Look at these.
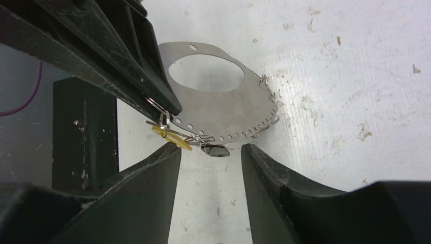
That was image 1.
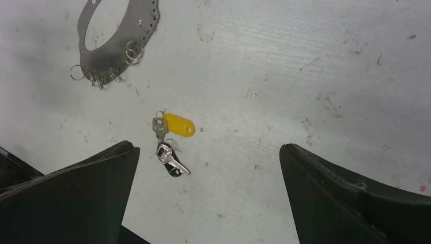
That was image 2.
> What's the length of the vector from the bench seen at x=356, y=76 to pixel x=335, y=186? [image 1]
14.0 centimeters.
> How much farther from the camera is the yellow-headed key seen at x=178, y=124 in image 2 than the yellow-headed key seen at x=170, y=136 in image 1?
15.7 centimeters.
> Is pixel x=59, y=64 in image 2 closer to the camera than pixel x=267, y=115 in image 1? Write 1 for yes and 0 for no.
0
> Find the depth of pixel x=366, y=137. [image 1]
26.3 centimeters.
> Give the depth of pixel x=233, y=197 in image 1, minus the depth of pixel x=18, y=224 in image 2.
23.8 centimeters.
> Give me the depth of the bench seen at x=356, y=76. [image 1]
27.6 centimeters.
